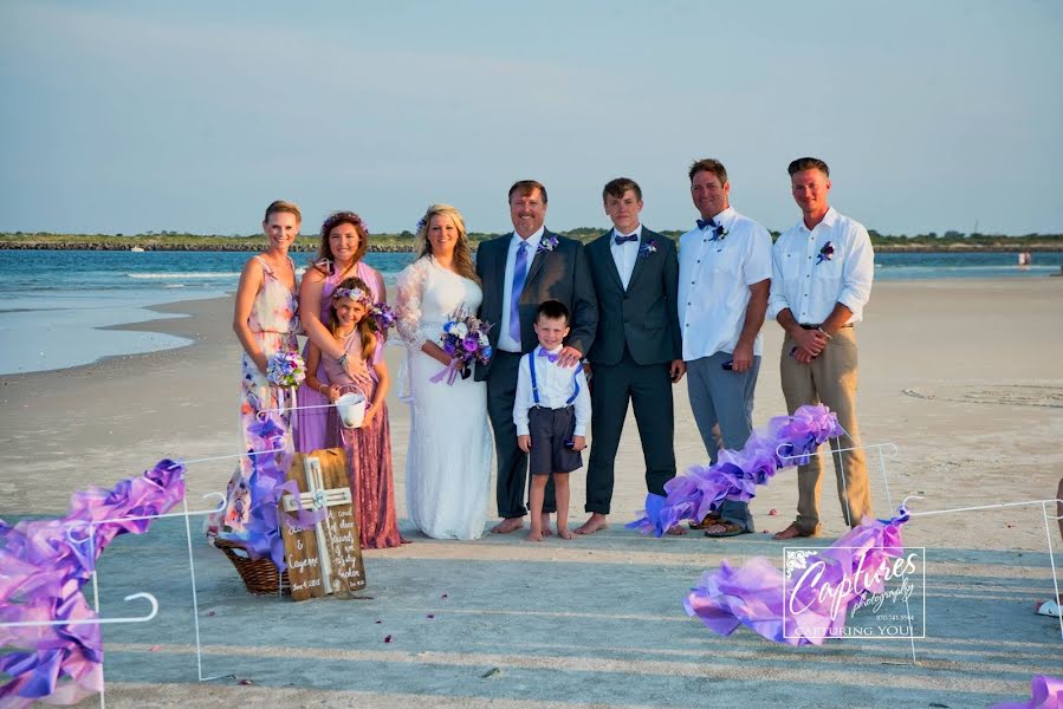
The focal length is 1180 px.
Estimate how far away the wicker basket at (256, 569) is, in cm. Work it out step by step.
Opposite edges: (214, 544), (289, 583)
Physical size ~ 41.2 cm
Size in pixels = sqrt((289 - 214)**2 + (583 - 544)**2) = 85 px
Depth = focal length * physical size / size in pixels = 1180 * 41.2 / 85 = 572.0 cm
